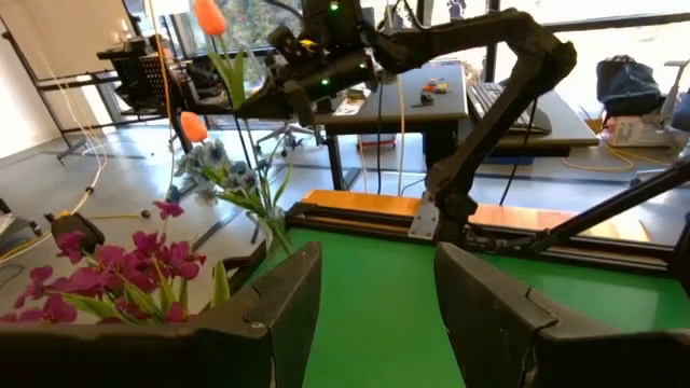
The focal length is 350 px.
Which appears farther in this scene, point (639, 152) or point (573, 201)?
point (639, 152)

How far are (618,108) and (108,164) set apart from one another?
4726 mm

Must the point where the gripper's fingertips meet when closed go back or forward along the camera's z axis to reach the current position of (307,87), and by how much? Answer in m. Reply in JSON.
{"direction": "forward", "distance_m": 0.369}

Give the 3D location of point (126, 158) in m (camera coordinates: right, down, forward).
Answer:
(-2.462, -0.431, 3.850)

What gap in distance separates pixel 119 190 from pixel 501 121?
350.8 centimetres

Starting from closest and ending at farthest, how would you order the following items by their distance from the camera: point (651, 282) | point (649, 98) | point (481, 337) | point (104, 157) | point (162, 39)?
point (481, 337) < point (651, 282) < point (162, 39) < point (649, 98) < point (104, 157)

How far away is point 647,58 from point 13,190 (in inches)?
222.95

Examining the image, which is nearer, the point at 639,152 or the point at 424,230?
the point at 424,230

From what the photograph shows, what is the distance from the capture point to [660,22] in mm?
2456

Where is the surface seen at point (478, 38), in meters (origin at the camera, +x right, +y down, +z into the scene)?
(0.187, -0.230, 0.501)

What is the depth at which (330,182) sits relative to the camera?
281.3cm

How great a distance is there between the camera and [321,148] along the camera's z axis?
135.30 inches

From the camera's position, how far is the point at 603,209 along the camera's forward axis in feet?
1.783

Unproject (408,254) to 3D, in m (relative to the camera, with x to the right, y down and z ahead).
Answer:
(0.117, 0.112, 0.685)

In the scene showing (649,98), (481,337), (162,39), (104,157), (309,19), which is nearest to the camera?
(481,337)

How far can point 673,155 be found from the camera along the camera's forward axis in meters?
2.426

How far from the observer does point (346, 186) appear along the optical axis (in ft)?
8.522

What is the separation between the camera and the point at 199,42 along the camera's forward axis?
11.677 ft

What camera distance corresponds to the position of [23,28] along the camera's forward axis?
3.515 metres

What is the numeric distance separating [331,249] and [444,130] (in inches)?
18.65

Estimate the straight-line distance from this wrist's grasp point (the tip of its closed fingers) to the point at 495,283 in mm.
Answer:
41

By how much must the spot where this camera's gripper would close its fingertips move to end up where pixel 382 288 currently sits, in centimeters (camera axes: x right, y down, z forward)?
(5.0, 14.1, 50.7)

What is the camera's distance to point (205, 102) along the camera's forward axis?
7.307 feet

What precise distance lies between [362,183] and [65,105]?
3.689 meters

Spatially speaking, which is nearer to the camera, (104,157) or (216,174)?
(216,174)

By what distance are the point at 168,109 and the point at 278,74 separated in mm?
2099

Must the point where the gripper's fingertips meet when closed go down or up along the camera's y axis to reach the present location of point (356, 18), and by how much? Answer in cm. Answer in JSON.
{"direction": "up", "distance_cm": 25.9}
